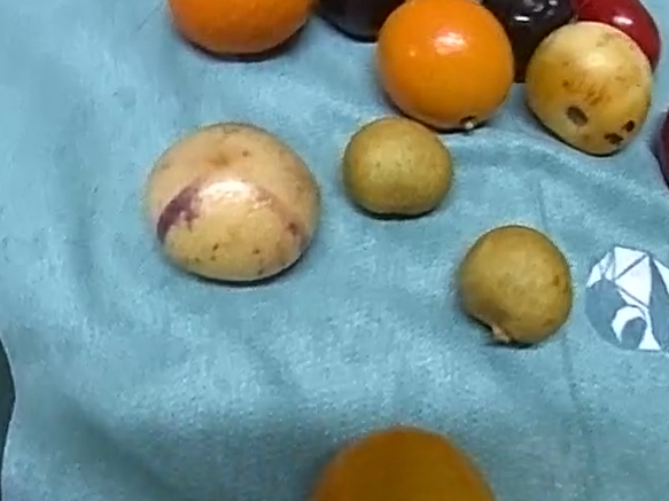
To widen the gap between the small round fruit @ (x=230, y=202) and the small orange fruit @ (x=446, y=57) by nudging only the small orange fruit @ (x=446, y=57), which side of the small orange fruit @ (x=446, y=57) do you touch, left or right, in the camera's view?
A) right
B) left

B

Would shifting the small round fruit @ (x=230, y=202) a little to the left in the picture bring it closer to the small orange fruit @ (x=446, y=57) there?
A) yes
B) no

B

